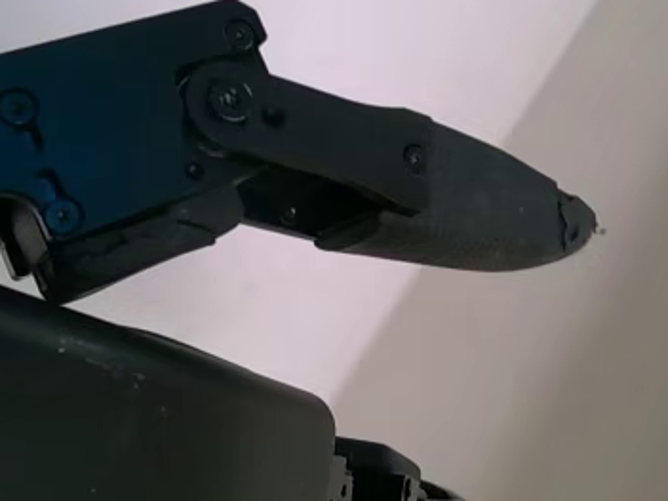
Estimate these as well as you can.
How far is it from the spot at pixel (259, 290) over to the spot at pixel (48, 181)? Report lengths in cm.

Approximately 35.8 centimeters.

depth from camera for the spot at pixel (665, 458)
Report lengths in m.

It's 0.677 meters away.

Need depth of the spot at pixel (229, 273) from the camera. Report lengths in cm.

Approximately 39.8 centimeters.

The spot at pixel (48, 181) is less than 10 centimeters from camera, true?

yes

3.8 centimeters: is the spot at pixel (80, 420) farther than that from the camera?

yes

